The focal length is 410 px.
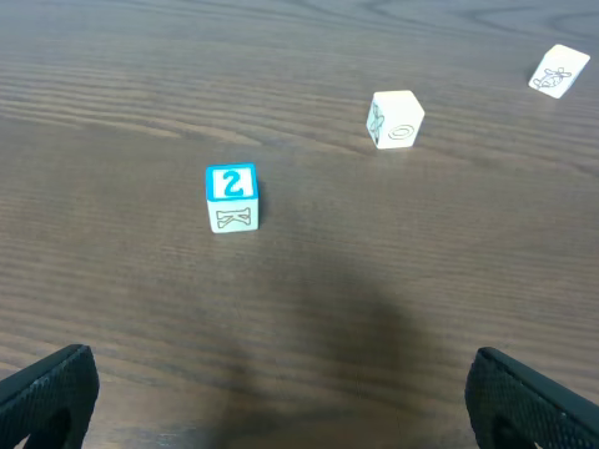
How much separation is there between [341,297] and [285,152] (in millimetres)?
123

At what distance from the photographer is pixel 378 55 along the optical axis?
0.395 metres

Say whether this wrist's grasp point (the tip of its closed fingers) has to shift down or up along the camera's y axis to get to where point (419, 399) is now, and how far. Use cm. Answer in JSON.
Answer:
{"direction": "down", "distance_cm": 5.3}

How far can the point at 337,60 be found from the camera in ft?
1.265

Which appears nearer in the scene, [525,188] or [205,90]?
[525,188]

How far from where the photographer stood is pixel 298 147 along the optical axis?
30.7cm

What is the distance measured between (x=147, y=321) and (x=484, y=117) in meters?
0.305

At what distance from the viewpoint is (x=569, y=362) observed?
22.1 centimetres

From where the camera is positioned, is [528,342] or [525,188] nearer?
[528,342]

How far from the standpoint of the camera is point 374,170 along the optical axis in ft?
0.980

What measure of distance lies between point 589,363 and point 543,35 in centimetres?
36.8

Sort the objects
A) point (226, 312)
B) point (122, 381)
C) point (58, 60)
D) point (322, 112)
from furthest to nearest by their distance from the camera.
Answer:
1. point (58, 60)
2. point (322, 112)
3. point (226, 312)
4. point (122, 381)

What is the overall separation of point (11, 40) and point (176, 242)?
30.3 centimetres

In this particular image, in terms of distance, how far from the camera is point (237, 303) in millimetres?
226

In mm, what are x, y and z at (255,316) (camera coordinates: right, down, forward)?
(-25, 50, 222)

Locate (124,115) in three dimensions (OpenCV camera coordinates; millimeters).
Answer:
(-140, -87, 316)

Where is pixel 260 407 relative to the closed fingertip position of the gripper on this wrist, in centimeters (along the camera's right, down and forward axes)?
(-1.3, 5.4, 9.9)

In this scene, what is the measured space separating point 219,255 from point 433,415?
0.471ft

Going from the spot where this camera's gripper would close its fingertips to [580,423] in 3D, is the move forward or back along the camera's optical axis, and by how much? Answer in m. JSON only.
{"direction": "back", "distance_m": 0.032}

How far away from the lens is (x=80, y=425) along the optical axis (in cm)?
8.7

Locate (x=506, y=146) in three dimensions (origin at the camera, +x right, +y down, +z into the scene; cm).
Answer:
(16.2, -6.1, 32.5)

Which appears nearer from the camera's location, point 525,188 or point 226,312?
point 226,312

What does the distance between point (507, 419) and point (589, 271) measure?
0.735 ft

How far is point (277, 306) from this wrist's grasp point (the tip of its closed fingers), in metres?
0.133

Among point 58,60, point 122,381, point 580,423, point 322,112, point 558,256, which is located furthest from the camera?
point 58,60

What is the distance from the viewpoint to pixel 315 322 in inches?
8.76

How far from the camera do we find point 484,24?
17.70 inches
